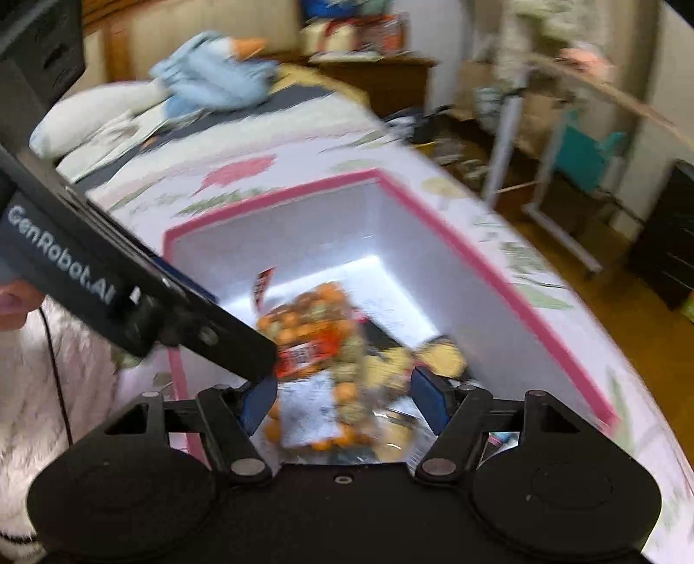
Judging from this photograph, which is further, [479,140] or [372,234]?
[479,140]

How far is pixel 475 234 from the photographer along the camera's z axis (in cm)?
39.2

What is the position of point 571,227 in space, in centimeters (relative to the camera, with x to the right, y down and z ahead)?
(90.0, -29.8, 103.1)

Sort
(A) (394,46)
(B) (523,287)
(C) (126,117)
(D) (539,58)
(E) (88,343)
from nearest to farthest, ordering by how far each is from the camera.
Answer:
(E) (88,343), (B) (523,287), (D) (539,58), (C) (126,117), (A) (394,46)

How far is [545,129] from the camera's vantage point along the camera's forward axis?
3.288 ft

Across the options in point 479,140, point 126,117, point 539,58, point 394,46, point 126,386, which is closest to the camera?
point 126,386

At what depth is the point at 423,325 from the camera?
302 mm

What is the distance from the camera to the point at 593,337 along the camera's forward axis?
287 millimetres

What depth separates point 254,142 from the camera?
606 millimetres

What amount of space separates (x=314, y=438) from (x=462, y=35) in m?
1.929

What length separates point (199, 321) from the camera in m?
0.102

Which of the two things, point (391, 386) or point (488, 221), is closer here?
point (391, 386)

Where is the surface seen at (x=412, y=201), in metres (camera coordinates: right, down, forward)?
(0.060, -0.089, 0.270)

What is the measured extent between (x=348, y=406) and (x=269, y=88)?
97.8 centimetres

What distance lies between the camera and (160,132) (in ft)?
2.283

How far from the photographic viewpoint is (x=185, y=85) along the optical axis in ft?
2.169

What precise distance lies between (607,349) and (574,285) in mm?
813

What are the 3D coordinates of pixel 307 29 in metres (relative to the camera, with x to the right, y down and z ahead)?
(-0.137, -1.026, 0.891)

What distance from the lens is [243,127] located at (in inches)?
26.44

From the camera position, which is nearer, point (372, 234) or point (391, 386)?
point (391, 386)

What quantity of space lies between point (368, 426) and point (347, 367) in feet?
0.142

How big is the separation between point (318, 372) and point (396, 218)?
17.1 centimetres

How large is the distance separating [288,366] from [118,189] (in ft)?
1.963
